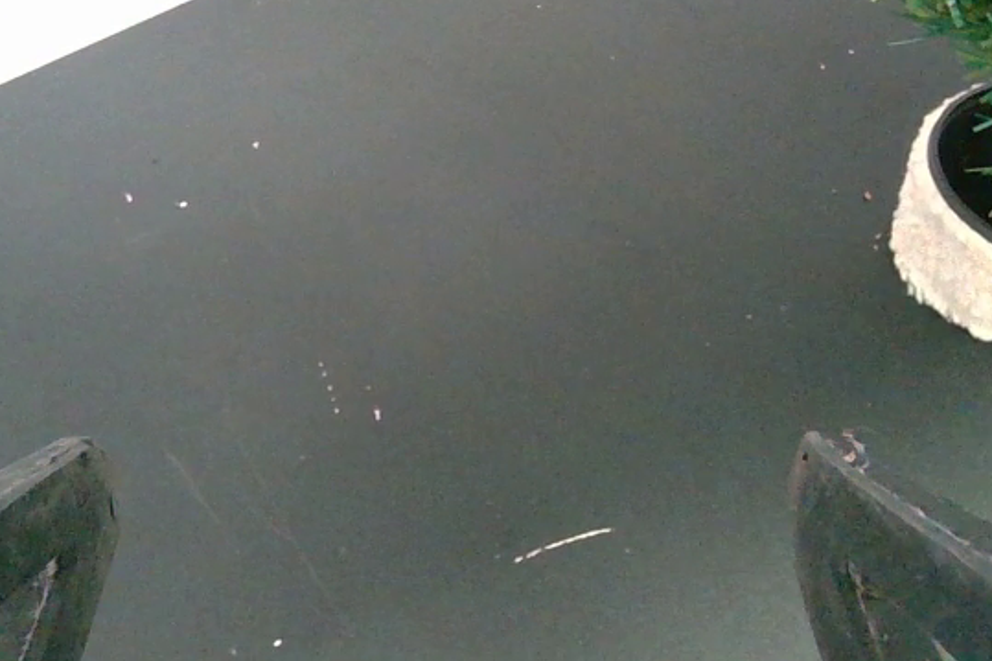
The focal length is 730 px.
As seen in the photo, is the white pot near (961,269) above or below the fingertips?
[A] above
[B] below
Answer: A
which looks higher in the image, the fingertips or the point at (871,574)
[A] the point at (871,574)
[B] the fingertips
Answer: B
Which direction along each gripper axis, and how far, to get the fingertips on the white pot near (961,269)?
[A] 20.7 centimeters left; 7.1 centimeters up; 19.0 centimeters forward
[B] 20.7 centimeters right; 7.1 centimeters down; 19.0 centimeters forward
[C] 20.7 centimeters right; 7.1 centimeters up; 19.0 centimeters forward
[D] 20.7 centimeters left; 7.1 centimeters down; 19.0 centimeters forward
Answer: B
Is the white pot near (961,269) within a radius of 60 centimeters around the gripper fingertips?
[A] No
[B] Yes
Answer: B
